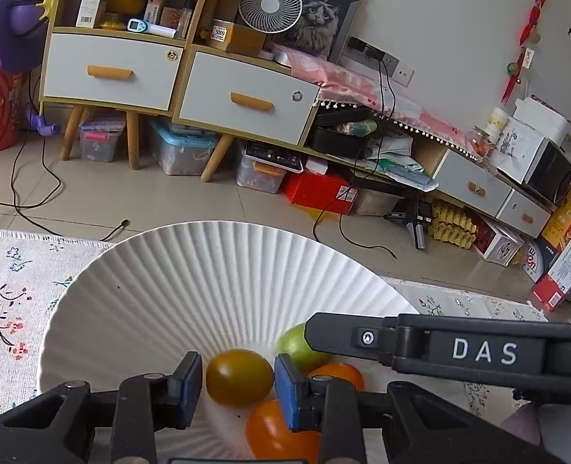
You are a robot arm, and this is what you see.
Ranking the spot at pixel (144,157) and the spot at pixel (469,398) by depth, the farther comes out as the spot at pixel (144,157).
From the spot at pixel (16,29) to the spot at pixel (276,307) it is 40.0 in.
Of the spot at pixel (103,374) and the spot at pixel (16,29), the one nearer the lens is the spot at pixel (103,374).
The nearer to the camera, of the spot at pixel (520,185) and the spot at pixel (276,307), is the spot at pixel (276,307).
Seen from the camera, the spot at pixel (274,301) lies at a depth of 8.1 in.
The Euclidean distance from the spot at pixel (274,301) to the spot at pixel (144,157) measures 37.6 in.
